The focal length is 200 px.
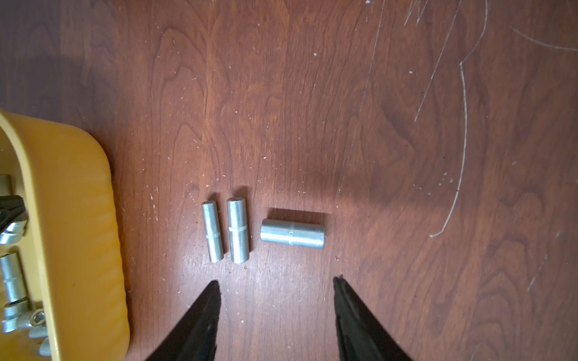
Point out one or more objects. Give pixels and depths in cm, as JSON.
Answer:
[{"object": "table", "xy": [407, 156], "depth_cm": 14.5}]

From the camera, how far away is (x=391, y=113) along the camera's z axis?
0.144 metres

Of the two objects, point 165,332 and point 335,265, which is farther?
point 165,332

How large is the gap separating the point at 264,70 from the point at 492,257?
207 millimetres

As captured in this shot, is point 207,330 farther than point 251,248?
No

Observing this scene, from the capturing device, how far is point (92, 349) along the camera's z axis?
0.151 metres

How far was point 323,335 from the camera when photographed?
0.548 feet

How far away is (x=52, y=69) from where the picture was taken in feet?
0.614

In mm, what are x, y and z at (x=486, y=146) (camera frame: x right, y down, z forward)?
(138, -20, 136)

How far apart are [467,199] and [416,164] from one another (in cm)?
4.1

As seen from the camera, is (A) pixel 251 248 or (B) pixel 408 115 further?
(A) pixel 251 248

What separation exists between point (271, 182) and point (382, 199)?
0.085 meters

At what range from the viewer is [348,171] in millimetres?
152

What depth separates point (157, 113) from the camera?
0.571ft

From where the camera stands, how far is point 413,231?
14.9 cm

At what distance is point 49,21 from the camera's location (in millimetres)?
183

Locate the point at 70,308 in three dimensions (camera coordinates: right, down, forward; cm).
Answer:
(-14.5, 8.4, 13.9)

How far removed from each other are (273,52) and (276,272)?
0.163 m
